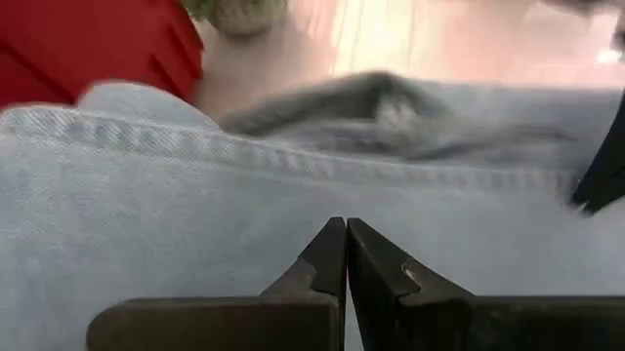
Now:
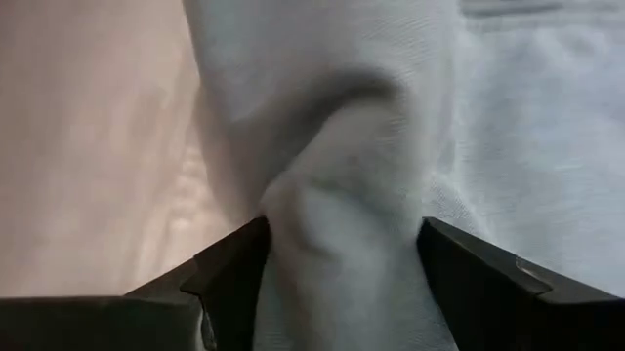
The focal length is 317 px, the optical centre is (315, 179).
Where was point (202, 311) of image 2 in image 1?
on the gripper
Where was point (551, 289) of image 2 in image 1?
on the gripper
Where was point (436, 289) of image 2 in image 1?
on the gripper
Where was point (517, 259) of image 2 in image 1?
on the gripper
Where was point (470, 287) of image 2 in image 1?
on the gripper
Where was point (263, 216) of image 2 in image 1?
on the gripper
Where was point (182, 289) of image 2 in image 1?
on the gripper
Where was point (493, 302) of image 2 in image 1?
on the gripper
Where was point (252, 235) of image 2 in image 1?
on the gripper
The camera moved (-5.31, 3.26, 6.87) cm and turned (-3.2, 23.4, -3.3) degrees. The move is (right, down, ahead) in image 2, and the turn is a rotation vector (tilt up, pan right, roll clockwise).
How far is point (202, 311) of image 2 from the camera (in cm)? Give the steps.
Same point in image 1: it moves with the camera, so can't triangulate
Depth ≈ 5.9 cm
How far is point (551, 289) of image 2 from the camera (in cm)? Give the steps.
Same point in image 1: it moves with the camera, so can't triangulate
Depth ≈ 5.9 cm
